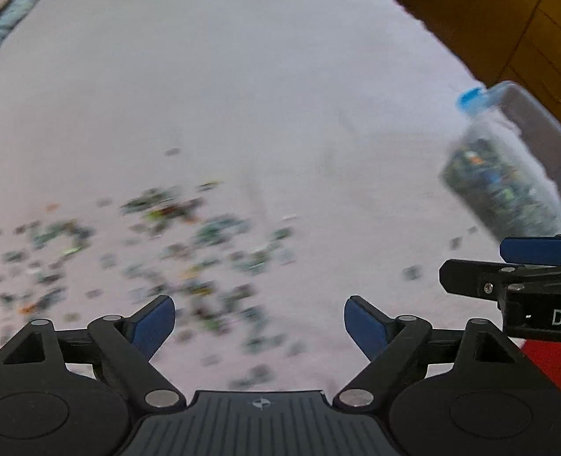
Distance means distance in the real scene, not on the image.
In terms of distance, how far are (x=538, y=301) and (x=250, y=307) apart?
0.877 ft

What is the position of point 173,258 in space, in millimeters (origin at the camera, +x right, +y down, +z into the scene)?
(-116, 33, 346)

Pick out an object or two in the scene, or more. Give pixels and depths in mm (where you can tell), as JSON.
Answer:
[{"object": "pink bed sheet", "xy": [254, 74], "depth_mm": 516}, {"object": "clear plastic bin", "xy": [519, 166]}]

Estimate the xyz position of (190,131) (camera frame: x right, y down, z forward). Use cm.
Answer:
(-12.4, -13.4, 43.5)

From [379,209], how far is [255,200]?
0.508ft

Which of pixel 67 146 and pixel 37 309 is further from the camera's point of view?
pixel 67 146

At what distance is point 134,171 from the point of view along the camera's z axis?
0.40m

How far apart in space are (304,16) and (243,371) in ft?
2.38

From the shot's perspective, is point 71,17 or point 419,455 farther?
point 71,17

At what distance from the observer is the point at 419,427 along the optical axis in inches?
1.87

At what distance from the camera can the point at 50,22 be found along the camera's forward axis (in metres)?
0.66

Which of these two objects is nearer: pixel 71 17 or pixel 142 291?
pixel 142 291

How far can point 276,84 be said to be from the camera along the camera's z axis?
0.51m

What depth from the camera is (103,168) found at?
0.40 m

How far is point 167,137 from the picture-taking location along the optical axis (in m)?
0.43

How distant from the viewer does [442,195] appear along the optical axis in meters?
0.43

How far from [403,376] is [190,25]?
744mm

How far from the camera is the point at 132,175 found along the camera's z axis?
0.39 meters
